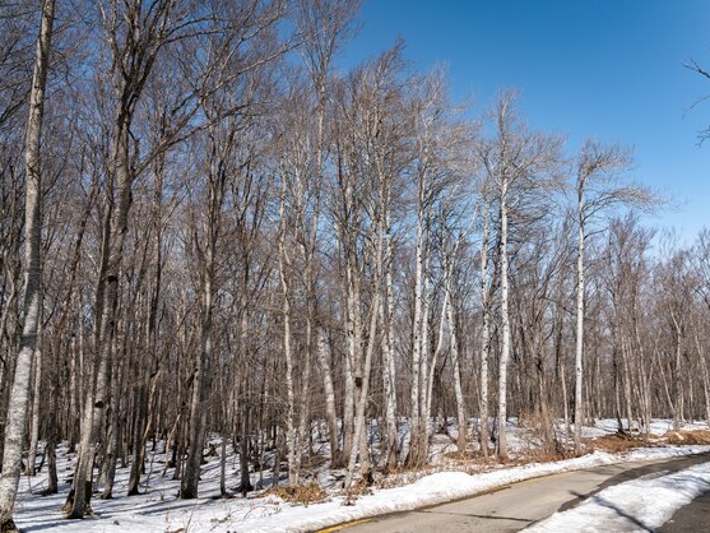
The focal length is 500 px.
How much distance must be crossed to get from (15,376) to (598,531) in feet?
28.4

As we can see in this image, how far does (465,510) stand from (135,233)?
46.6 feet

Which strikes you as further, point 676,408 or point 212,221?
point 676,408

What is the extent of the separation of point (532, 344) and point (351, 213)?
16903 millimetres

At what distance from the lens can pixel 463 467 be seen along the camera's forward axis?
1672 cm

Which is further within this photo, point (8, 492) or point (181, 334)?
point (181, 334)

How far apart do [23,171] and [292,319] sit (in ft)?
30.8

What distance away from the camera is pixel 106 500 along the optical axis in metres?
16.8

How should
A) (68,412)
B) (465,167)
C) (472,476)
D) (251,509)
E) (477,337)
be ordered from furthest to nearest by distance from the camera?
(477,337) > (68,412) > (465,167) > (472,476) > (251,509)

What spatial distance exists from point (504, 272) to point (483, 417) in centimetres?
597

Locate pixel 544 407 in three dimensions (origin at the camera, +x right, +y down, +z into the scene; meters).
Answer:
(7.55, 5.59, 20.02)

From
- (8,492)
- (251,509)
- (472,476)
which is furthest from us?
(472,476)

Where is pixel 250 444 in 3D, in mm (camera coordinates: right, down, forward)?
(-4731, 8048, 22836)

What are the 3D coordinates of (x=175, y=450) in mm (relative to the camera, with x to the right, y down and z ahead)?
(-10025, 10271, 28141)

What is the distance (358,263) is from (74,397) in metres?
27.2

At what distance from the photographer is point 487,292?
22.1 m

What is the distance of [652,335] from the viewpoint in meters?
41.4

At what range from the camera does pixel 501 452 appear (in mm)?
18806

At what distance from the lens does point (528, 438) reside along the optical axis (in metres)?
21.0

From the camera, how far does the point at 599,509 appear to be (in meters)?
8.89

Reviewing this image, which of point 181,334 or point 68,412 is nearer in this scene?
point 181,334

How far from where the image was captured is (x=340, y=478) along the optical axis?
1675cm

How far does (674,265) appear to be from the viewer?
3940 centimetres
